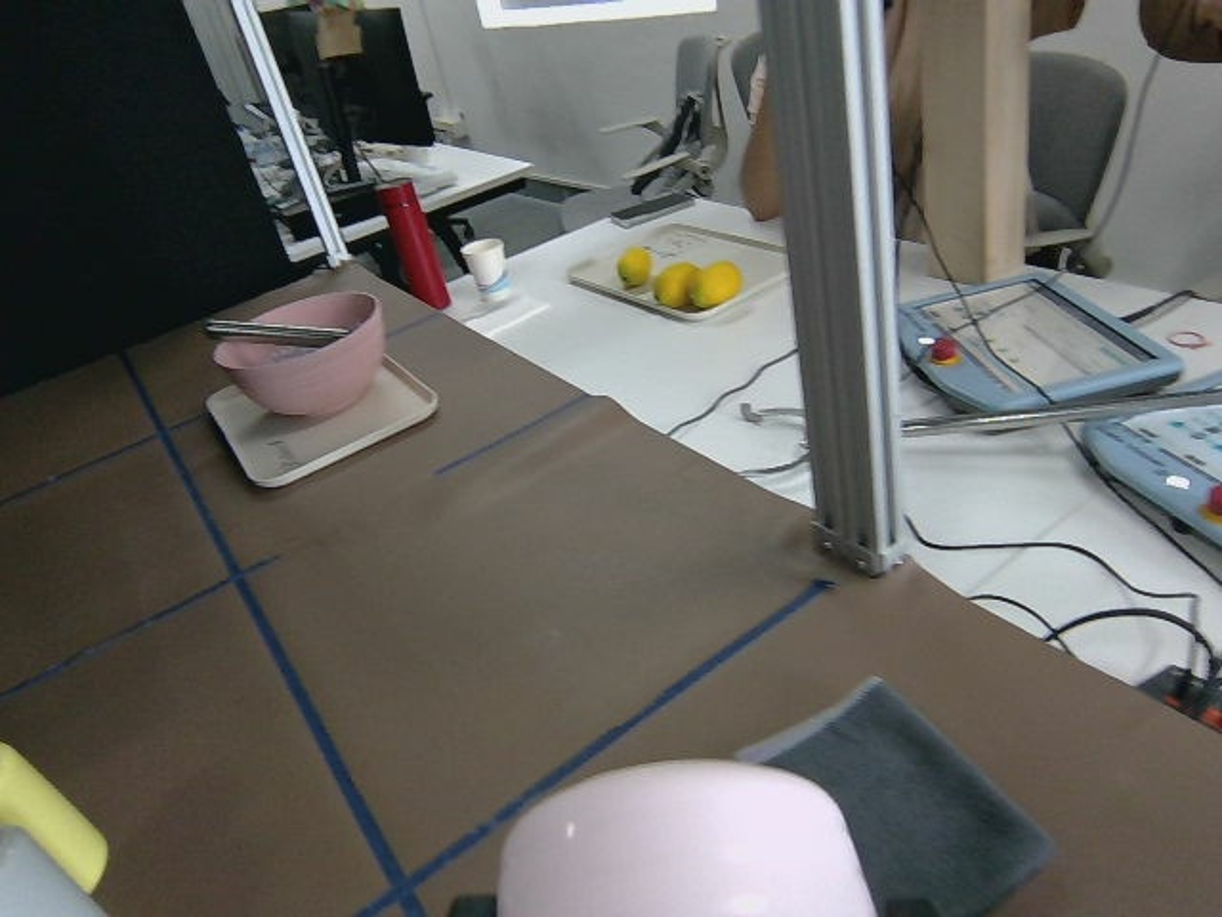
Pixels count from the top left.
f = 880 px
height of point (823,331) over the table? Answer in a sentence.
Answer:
Point (823,331) is 18.9 cm above the table.
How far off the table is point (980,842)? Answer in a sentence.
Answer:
Relative to the table, the height of point (980,842) is 1.6 cm.
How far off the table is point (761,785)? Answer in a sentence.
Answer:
Relative to the table, the height of point (761,785) is 33.4 cm.
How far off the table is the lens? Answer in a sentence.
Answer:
The lens's height over the table is 44.7 cm.
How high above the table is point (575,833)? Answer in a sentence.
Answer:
Point (575,833) is 33.9 cm above the table.
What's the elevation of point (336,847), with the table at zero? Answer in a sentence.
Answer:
Relative to the table, the height of point (336,847) is 0.0 cm.
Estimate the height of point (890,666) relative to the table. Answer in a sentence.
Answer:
Point (890,666) is 0.0 cm above the table.
